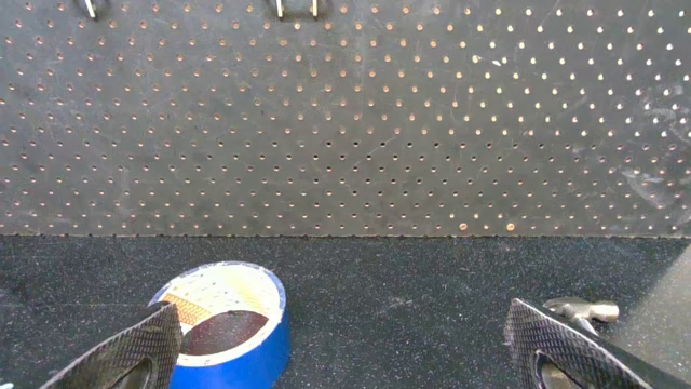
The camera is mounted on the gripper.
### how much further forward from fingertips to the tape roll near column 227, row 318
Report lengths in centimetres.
13.2cm

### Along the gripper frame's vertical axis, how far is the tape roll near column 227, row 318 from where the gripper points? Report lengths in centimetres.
Down by 14.9cm

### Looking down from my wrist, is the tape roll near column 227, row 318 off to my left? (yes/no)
Yes

